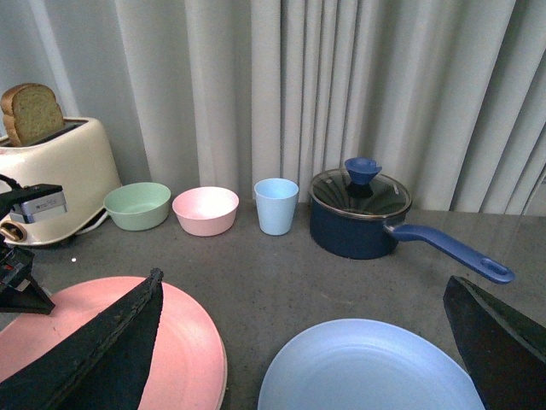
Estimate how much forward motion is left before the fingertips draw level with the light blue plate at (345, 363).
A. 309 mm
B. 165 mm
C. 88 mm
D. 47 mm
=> B
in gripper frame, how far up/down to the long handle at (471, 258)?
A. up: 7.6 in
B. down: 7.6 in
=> B
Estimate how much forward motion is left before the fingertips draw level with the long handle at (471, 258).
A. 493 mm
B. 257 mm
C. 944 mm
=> B
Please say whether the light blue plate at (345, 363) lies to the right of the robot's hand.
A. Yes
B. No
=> A
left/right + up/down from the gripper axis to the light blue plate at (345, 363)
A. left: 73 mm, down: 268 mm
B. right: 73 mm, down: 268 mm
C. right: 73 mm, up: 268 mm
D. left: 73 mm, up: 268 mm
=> B
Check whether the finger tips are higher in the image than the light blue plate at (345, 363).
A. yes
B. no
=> A
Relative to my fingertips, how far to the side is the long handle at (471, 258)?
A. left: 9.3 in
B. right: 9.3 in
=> B
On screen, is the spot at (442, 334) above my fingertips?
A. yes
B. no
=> B
